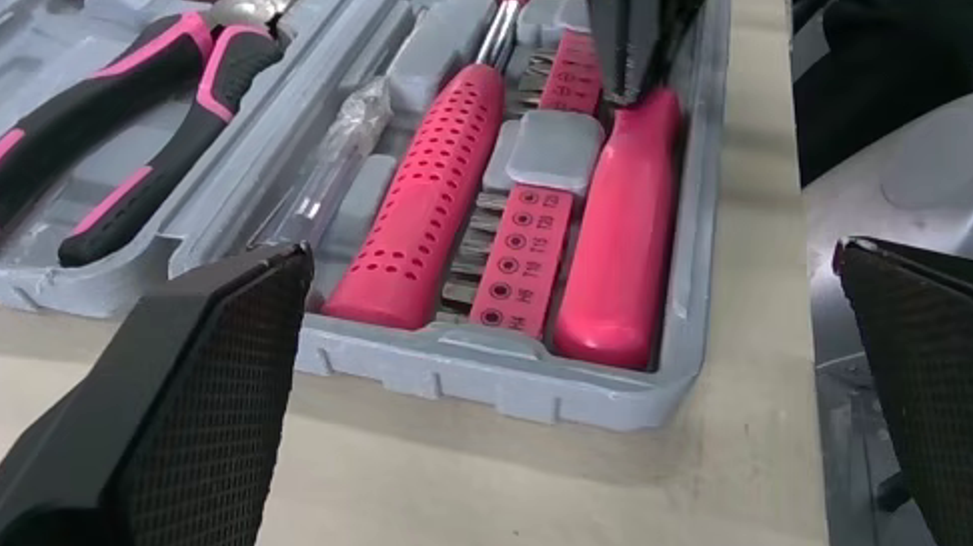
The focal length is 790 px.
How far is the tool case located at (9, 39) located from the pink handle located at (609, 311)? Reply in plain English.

The distance from the tool case located at (9, 39) to the pink handle located at (609, 311) is 229 millimetres.

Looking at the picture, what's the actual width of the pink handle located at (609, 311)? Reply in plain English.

Width-wise, the pink handle located at (609, 311) comes in at 21 millimetres.

